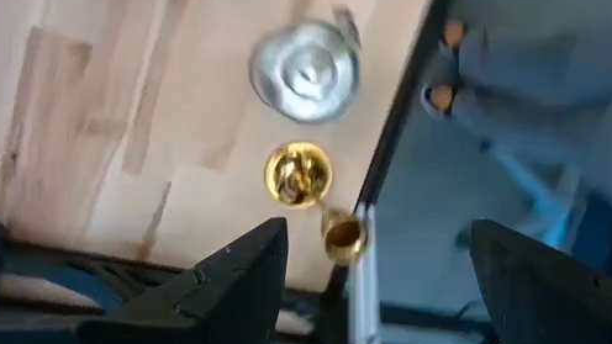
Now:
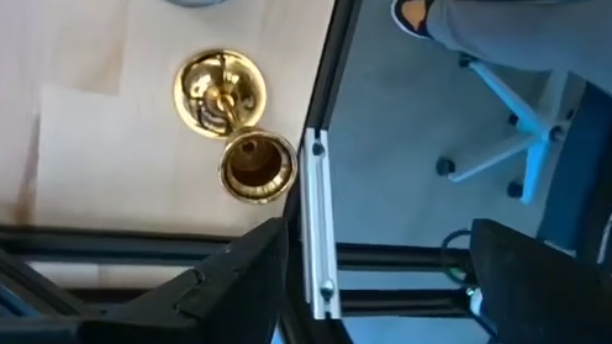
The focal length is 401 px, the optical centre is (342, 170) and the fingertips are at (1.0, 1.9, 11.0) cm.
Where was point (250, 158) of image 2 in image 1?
[338, 231]
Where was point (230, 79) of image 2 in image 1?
[305, 164]
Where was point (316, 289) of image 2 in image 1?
[360, 337]
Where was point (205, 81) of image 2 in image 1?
[291, 166]
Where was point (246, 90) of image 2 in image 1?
[318, 173]
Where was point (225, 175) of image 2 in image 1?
[327, 245]
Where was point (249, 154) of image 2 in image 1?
[339, 229]
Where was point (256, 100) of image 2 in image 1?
[324, 180]
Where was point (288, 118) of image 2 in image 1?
[346, 195]
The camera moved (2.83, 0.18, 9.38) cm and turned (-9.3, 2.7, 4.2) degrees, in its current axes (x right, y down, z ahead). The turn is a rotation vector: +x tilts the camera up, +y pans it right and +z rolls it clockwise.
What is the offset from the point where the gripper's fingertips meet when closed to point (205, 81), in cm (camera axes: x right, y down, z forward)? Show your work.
Match in image 1: (291, 166)
Lens distortion: small
Without the rotation = (291, 166) rotated by (9.3, -2.7, -4.2) degrees = (268, 105)
Parallax in x = 268 - 205 = 63 px
Pixels from centre = 268 - 342 = -74 px
Depth = (focal length * move right - pixels from centre * move ahead) / parallax = (401 * 2.83 - (-74) * 9.38) / 63 = (1134.83 - (-694.12)) / 63 = 1828.95 / 63 = 29.0 cm
Right of the camera = (x - centre x) * depth / focal length = (205 - 342) * 29.0 / 401 = -9.9 cm
Down from the camera = (y - centre y) * depth / focal length = (81 - 170) * 29.0 / 401 = -6.4 cm
Offset = (right, down, depth) - fingertips = (-9.9, -6.4, 29.0) - (1.0, 1.9, 11.0) = (-10.9, -8.3, 18.0) cm
Between the fingers? no
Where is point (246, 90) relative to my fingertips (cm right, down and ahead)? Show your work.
Match in image 1: (318, 173)
Lens distortion: small
Without the rotation = (318, 173) rotated by (9.3, -2.7, -4.2) degrees = (296, 110)
Parallax in x = 296 - 246 = 50 px
Pixels from centre = 296 - 342 = -46 px
Depth = (focal length * move right - pixels from centre * move ahead) / parallax = (401 * 2.83 - (-46) * 9.38) / 50 = (1134.83 - (-431.48)) / 50 = 1566.31 / 50 = 31.3 cm
Right of the camera = (x - centre x) * depth / focal length = (246 - 342) * 31.3 / 401 = -7.5 cm
Down from the camera = (y - centre y) * depth / focal length = (90 - 170) * 31.3 / 401 = -6.2 cm
Offset = (right, down, depth) - fingertips = (-7.5, -6.2, 31.3) - (1.0, 1.9, 11.0) = (-8.5, -8.1, 20.3) cm
Between the fingers? no
